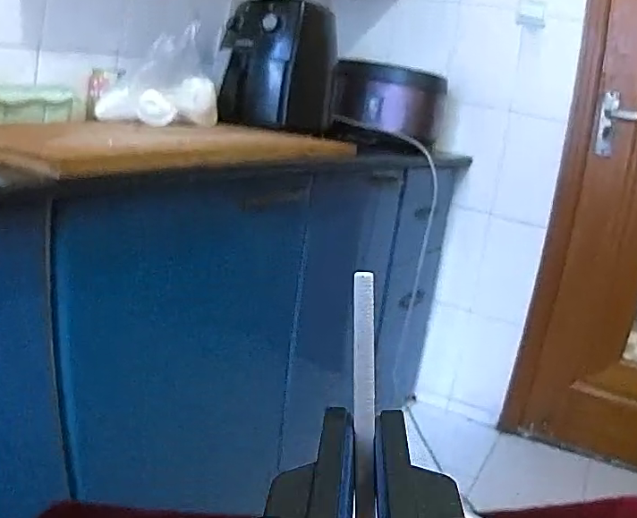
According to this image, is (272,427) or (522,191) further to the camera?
(522,191)

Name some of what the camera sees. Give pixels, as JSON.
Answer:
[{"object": "thin white utensil", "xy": [363, 349]}]

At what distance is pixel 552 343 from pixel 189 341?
1134 millimetres

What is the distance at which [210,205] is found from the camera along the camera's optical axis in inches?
26.83

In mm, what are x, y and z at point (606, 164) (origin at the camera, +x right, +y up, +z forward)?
(754, 259, 1308)

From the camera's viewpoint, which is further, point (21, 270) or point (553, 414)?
point (553, 414)

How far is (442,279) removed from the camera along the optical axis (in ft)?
5.27

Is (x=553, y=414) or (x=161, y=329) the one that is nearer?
(x=161, y=329)

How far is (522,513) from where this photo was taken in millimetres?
429

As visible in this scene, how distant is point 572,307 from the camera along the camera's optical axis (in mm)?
1418

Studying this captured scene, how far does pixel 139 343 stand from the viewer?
62.8 cm

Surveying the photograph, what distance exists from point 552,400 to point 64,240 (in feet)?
4.68

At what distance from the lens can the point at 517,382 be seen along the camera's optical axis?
1.53m

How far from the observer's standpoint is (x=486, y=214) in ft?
4.96

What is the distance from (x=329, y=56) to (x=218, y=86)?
262mm

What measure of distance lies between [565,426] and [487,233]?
0.62 meters

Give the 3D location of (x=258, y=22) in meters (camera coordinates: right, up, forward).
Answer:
(-0.126, 0.465, 1.019)

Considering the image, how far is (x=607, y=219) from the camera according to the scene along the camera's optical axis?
52.44 inches
